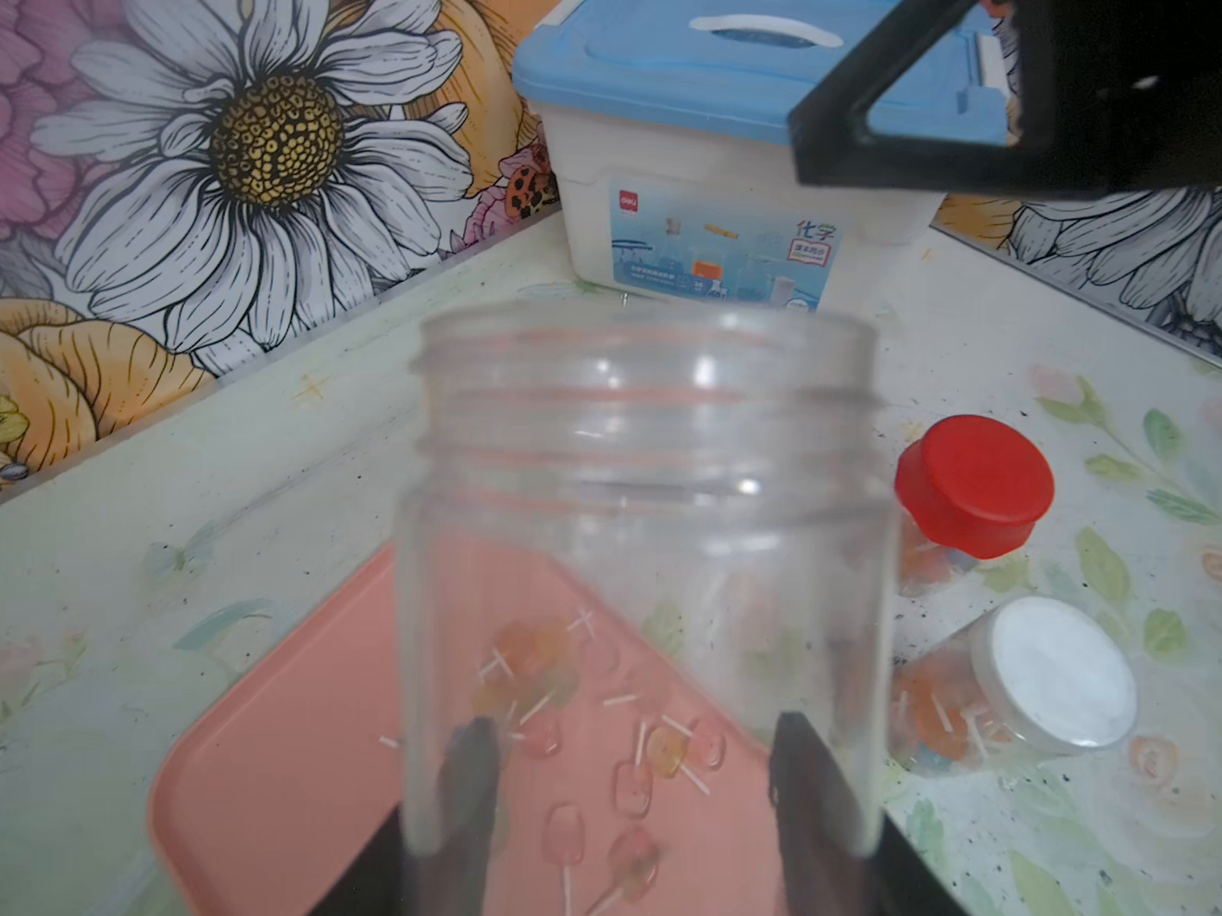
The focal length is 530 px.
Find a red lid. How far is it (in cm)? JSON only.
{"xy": [976, 486], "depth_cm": 27.2}
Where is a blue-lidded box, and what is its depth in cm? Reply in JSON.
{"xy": [664, 89], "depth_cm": 34.6}
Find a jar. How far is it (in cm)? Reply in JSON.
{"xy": [1017, 694], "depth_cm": 20.1}
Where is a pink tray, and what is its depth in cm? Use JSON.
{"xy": [278, 782], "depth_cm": 28.6}
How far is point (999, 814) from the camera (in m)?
0.281
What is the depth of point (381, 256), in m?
0.528
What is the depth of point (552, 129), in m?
0.403
